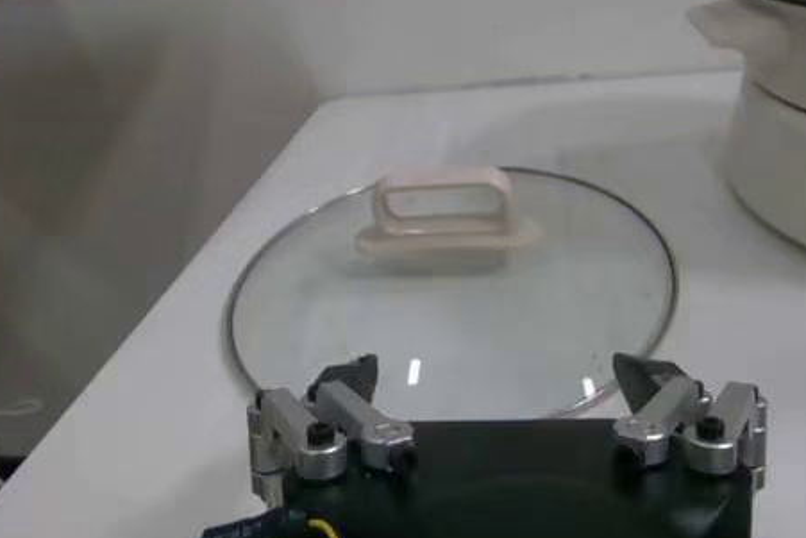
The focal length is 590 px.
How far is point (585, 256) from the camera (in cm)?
38.6
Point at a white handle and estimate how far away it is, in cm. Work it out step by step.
Position in the image: (733, 24)
Edges: (729, 47), (752, 5)
Size in the image = √((752 − 729)² + (47 − 5)²) = 48 px
Actual size ≈ 3.0 cm
Depth = focal length × actual size / size in the image = 590 × 3.0 / 48 = 36.9 cm
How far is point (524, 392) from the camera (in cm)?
29.8
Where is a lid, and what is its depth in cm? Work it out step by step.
Position in the image: (486, 276)
Edges: (233, 294), (676, 294)
Size in the image = 676 − 233 = 443 px
Actual size ≈ 28.2 cm
Depth = focal length × actual size / size in the image = 590 × 28.2 / 443 = 37.6 cm
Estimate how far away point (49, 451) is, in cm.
29.4
